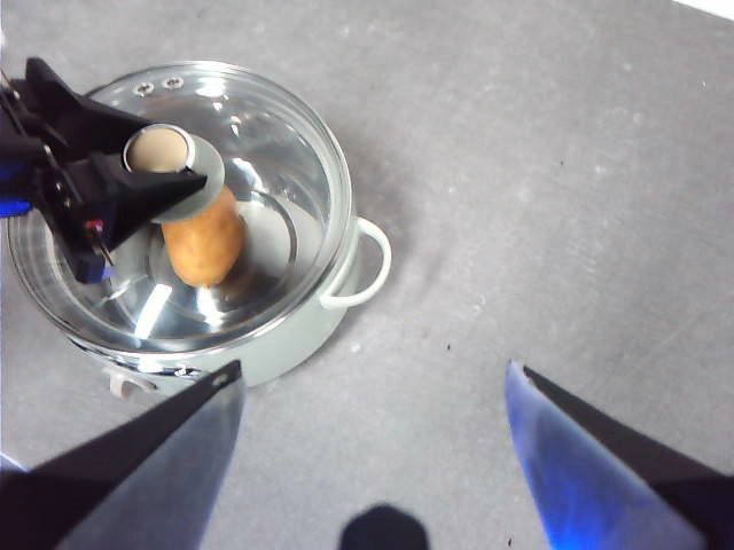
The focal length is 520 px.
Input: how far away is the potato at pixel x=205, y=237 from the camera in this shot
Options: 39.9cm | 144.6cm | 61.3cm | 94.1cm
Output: 39.9cm
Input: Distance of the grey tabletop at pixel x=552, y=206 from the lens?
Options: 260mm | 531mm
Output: 531mm
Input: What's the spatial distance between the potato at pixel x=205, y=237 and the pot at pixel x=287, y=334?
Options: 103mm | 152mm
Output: 103mm
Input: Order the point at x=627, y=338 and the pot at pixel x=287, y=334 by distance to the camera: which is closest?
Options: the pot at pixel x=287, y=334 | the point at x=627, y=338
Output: the pot at pixel x=287, y=334
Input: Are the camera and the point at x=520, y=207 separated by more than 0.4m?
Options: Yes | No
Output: Yes
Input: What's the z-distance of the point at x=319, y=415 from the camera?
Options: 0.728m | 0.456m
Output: 0.456m
